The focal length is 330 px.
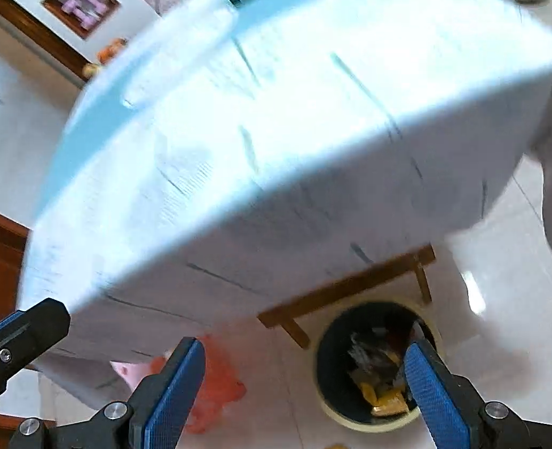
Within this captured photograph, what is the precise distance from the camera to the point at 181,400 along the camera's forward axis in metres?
0.089

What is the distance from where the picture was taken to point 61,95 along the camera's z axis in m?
2.565

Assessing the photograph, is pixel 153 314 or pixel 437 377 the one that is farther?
pixel 153 314

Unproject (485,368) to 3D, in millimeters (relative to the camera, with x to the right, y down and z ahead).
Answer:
(456, 305, 566)

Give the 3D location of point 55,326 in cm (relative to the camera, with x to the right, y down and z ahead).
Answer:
(-9.9, 4.1, 11.8)

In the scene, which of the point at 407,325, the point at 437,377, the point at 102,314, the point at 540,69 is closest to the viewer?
the point at 437,377

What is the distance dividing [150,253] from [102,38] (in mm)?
1878

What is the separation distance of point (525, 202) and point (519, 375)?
0.431 m

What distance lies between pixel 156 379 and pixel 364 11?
0.293 metres

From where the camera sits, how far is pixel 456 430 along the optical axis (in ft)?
0.209

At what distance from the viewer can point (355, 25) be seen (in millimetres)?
227

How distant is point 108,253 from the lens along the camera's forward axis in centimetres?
26.2

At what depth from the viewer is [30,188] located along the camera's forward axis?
2015 millimetres

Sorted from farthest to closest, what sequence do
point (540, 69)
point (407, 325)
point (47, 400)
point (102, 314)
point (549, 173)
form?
1. point (47, 400)
2. point (407, 325)
3. point (102, 314)
4. point (549, 173)
5. point (540, 69)

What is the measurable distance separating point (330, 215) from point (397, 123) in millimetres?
79

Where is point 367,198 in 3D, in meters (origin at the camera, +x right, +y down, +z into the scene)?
(0.059, -0.018, 0.211)

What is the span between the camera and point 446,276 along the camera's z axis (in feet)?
2.316

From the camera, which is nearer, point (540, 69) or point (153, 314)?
point (540, 69)

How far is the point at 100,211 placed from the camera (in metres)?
0.304

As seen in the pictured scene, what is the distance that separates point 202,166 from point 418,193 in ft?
0.510

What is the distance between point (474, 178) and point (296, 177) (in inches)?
5.28

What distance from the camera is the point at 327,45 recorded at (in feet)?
0.758

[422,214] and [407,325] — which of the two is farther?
[407,325]
